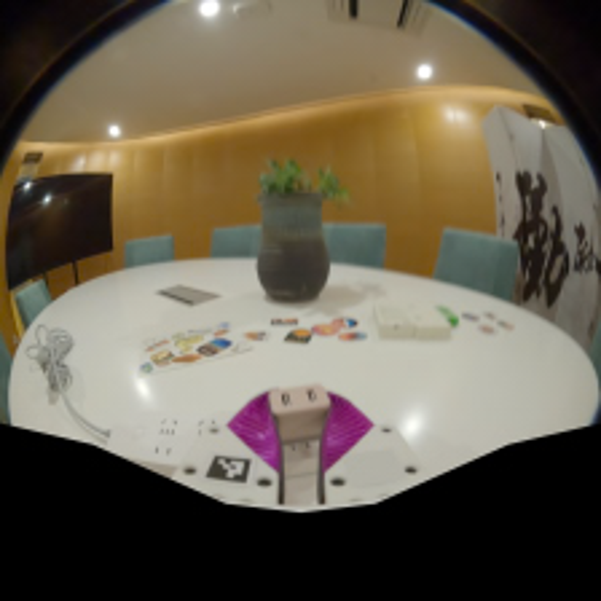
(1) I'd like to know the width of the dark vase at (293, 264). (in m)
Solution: 0.164 meters
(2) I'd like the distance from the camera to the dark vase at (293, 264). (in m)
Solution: 0.565 meters
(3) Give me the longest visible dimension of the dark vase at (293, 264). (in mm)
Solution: 260 millimeters
